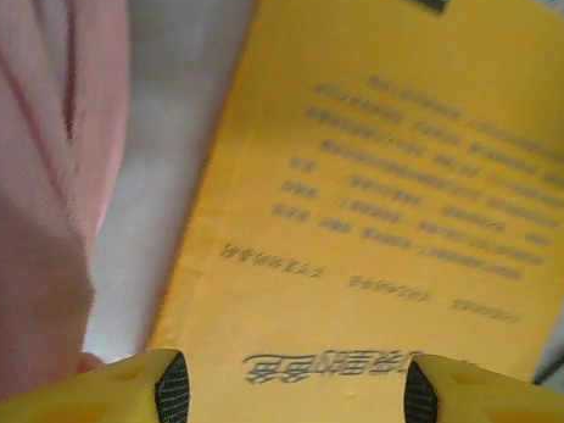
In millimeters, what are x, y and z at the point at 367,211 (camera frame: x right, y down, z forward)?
(26, 0, 145)

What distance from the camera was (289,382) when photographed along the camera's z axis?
0.512 feet

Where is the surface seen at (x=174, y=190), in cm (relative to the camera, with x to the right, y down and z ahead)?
(-3.1, -0.6, 14.0)

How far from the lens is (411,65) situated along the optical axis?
136mm

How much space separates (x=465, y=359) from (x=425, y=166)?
3.02 inches

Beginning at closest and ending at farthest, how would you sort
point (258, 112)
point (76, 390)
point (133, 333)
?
point (76, 390)
point (258, 112)
point (133, 333)

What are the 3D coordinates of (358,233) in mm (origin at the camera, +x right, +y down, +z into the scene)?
(24, 7, 147)

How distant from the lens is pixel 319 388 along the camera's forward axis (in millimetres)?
160

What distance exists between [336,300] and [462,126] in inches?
2.63

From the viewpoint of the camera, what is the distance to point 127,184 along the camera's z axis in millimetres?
135

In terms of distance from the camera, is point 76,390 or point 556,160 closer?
point 76,390

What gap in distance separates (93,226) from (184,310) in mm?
35

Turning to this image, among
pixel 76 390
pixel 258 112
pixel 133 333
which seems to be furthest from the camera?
pixel 133 333

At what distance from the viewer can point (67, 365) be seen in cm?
11.7

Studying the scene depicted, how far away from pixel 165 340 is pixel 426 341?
0.290 feet

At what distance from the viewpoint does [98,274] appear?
0.14 meters

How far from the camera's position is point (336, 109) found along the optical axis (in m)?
0.13

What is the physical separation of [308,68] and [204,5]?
0.03 meters

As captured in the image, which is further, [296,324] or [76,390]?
[296,324]

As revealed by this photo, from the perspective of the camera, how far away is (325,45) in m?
0.13

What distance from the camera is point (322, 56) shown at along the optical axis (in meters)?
0.13

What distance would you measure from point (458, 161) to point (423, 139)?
0.01 metres

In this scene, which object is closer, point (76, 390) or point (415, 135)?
point (76, 390)
